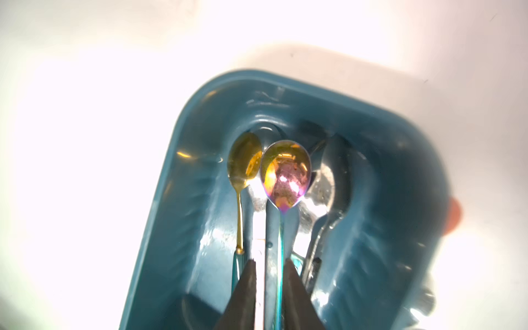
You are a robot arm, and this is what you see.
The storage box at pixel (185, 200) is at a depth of 153 millimetres.
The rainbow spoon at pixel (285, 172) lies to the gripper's right.
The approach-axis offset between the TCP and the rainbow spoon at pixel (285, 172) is 61 millimetres.
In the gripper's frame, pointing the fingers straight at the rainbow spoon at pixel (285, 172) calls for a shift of 16 millimetres right and 21 millimetres up.
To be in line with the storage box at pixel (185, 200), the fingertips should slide 66 millimetres left.
